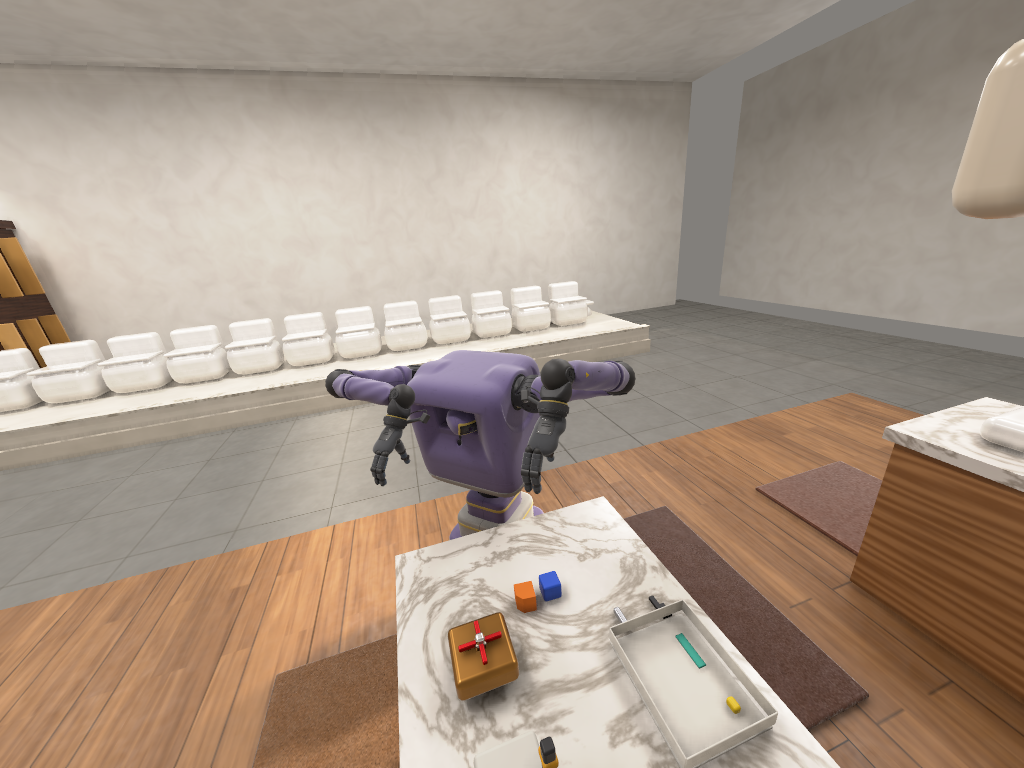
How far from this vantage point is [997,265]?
187.28 inches

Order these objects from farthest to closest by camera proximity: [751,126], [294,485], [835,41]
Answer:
[751,126]
[835,41]
[294,485]

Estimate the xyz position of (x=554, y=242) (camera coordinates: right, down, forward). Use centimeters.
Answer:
(80.8, -268.9, 709.9)

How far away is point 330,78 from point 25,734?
698.8 centimetres

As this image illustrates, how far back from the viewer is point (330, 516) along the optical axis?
254.0 cm

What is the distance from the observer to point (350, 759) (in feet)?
4.186

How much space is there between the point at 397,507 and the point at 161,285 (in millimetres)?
5811

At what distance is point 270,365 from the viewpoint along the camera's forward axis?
465.0 cm

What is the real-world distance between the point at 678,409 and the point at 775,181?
256.48 inches

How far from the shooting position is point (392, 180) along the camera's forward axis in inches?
235.90

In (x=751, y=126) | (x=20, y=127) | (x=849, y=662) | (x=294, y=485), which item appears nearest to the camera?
(x=849, y=662)

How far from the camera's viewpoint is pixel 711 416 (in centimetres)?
341.4

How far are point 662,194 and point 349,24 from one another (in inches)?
228.49

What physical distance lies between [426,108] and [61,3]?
12.406ft

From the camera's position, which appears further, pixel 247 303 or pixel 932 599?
pixel 247 303

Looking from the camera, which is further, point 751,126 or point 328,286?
point 751,126

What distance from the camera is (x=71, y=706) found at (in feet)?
5.025

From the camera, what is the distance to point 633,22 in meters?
4.733

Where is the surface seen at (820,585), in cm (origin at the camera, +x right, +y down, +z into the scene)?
(145.5, 95.0, 176.2)

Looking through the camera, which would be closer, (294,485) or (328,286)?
(294,485)

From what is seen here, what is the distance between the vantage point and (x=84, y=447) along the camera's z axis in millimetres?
3681

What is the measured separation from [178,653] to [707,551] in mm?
2586

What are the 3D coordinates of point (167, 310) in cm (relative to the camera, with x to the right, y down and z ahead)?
(-522.9, -111.6, 566.9)
